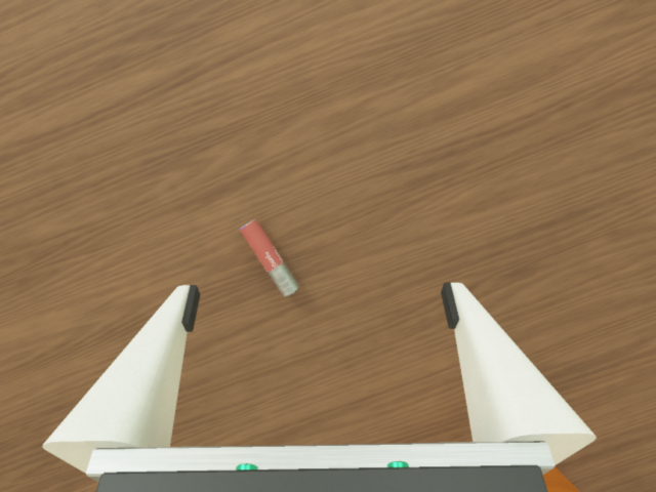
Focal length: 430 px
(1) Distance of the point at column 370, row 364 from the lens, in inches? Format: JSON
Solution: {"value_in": 9.9}
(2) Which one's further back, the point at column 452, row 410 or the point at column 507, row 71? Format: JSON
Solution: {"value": "point at column 452, row 410"}
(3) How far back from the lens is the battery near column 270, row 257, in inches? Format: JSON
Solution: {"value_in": 9.0}
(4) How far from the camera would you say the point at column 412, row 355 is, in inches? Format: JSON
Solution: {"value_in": 9.9}
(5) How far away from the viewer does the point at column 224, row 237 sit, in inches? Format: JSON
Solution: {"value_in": 9.3}
